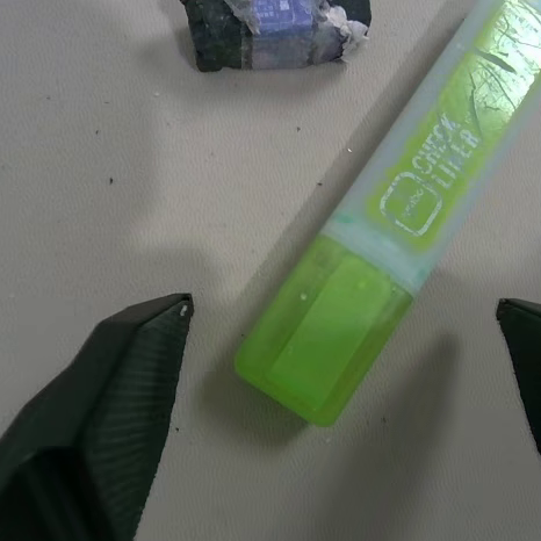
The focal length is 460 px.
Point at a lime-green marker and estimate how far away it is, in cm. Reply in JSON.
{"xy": [337, 308], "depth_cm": 9.0}
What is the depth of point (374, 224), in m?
0.093
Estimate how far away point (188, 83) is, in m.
0.109
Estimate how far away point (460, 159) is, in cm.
9.7
